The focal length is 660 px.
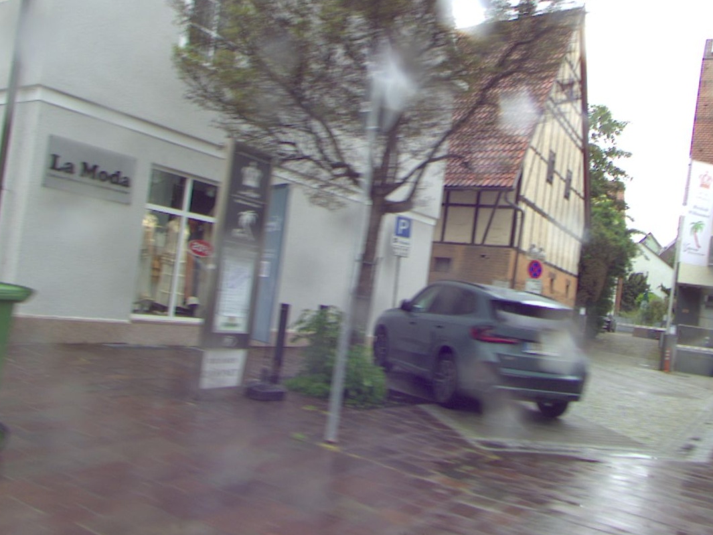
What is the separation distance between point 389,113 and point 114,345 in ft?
18.3

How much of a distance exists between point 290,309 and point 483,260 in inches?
452

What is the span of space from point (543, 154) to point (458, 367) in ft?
48.8

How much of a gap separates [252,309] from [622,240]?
2488cm

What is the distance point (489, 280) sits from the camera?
20.0 m

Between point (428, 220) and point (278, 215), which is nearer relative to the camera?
point (278, 215)

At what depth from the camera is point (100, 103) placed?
8.82 metres

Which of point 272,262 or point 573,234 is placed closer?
point 272,262

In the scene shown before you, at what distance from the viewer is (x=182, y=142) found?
9932 millimetres

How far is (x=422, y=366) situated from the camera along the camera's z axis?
30.9 ft

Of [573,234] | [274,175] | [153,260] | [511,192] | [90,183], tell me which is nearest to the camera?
[274,175]

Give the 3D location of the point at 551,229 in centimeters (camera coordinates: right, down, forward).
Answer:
(699, -132, 2334)

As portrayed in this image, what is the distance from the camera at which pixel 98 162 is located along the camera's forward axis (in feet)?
29.4

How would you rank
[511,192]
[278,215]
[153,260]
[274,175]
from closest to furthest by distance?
[274,175]
[278,215]
[153,260]
[511,192]

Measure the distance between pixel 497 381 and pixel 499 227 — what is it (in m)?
12.9

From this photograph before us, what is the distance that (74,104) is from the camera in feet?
28.4

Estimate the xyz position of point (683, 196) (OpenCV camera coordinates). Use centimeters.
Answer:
(1537, -319, 3025)

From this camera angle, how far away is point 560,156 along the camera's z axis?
2344cm

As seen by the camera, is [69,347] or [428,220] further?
[428,220]

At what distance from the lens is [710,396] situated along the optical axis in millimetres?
15257

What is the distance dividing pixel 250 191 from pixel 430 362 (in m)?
3.63

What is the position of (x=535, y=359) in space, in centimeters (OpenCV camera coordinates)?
(220, 109, 799)

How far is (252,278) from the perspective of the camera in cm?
721
